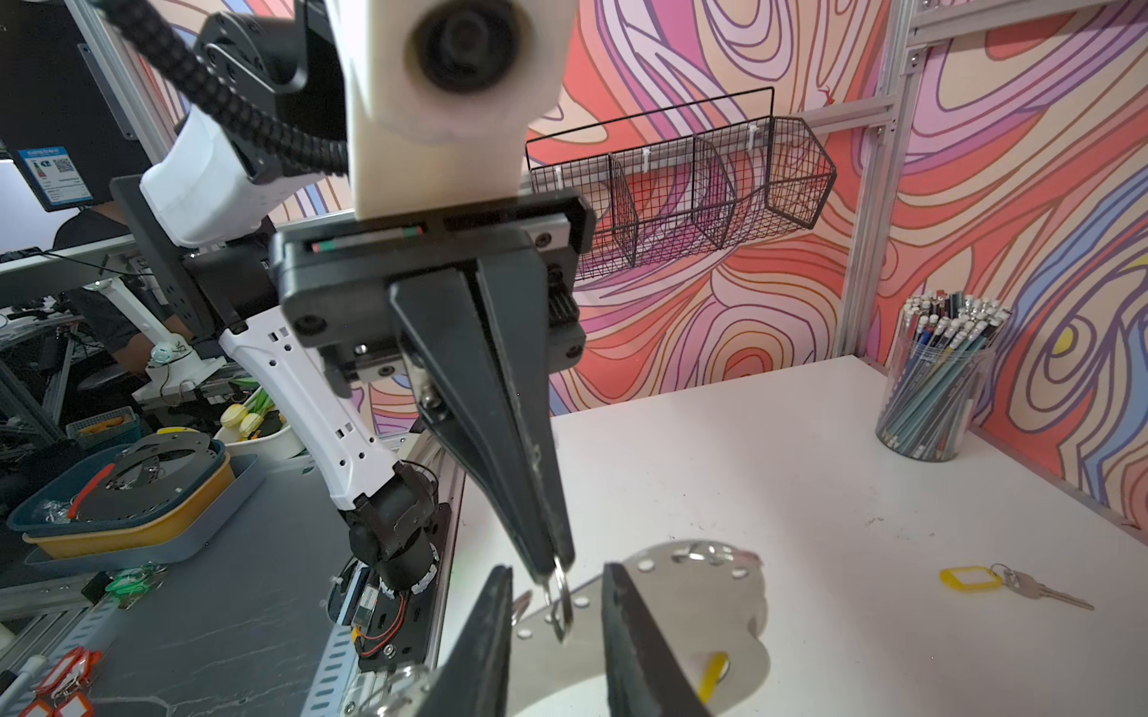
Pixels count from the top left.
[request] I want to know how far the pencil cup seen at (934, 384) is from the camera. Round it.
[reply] 47cm
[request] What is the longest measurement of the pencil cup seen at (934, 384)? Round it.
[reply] 14cm
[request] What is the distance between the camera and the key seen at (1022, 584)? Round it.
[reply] 38cm
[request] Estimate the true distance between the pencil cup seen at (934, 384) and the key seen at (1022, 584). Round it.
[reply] 19cm
